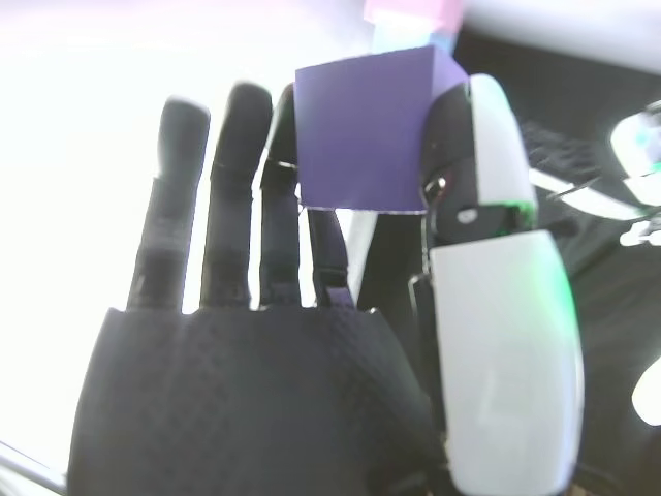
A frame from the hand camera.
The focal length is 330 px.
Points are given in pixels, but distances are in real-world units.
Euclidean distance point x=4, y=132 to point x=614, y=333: 1041 millimetres.
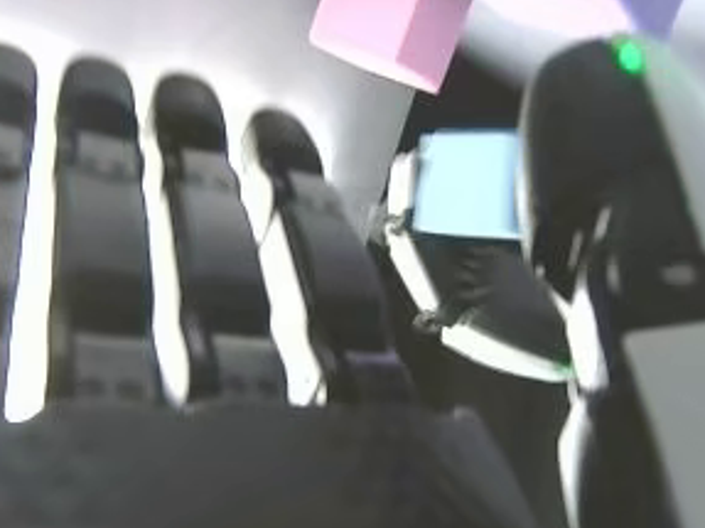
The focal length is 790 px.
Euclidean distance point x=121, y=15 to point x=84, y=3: 26 millimetres.
